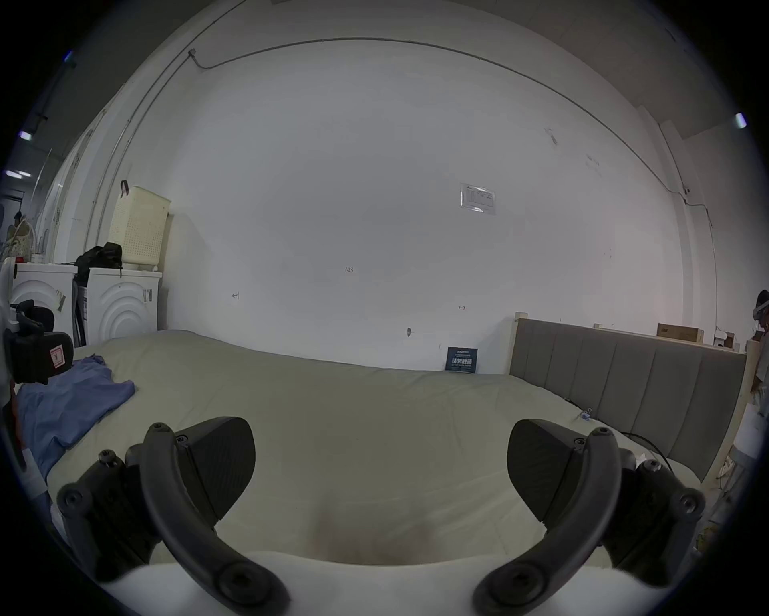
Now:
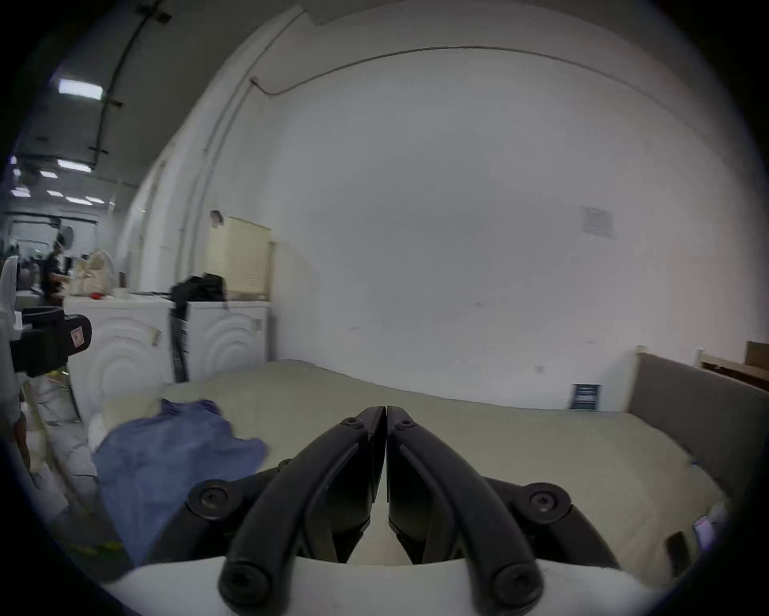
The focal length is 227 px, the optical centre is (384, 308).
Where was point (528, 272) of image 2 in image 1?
[397, 241]
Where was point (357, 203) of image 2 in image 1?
[248, 176]
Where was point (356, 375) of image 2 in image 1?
[236, 342]
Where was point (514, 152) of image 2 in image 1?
[403, 136]
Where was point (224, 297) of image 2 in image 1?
[121, 266]
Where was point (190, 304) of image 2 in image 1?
[90, 270]
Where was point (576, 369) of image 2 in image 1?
[447, 332]
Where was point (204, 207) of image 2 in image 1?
[116, 178]
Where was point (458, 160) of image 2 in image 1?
[346, 140]
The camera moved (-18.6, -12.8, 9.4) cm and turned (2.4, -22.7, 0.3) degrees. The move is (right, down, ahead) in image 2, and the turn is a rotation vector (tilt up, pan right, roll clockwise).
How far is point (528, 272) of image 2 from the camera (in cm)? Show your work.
Match in image 1: (397, 241)
Lens distortion: too large to triangulate
Depth by eye ~ 93.8 cm
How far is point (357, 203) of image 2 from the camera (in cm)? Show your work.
Match in image 1: (248, 176)
Lens distortion: too large to triangulate
Depth by eye ~ 123.2 cm
